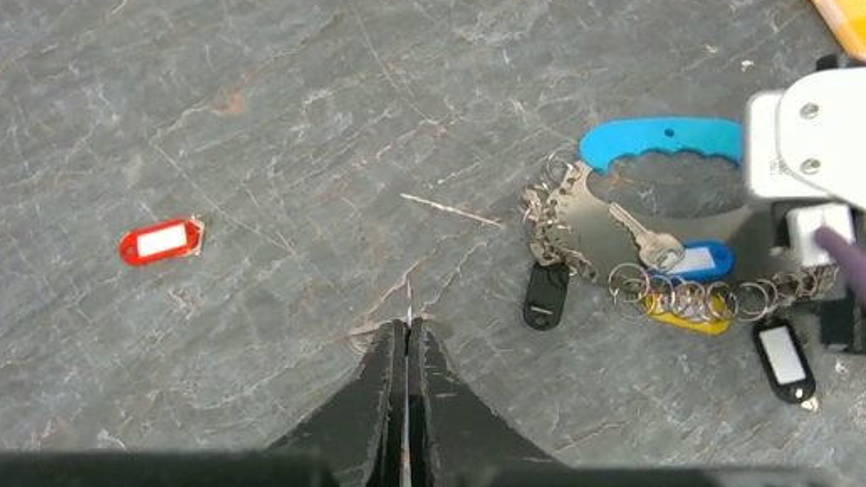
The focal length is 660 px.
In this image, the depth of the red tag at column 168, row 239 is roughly 40.2 centimetres.
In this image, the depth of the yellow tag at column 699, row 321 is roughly 37.3 centimetres.
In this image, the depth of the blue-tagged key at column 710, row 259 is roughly 38.4 centimetres.
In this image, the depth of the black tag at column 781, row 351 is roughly 36.1 centimetres.
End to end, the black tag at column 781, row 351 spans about 4.7 centimetres.
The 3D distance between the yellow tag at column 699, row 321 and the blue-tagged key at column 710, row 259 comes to 3.9 centimetres.
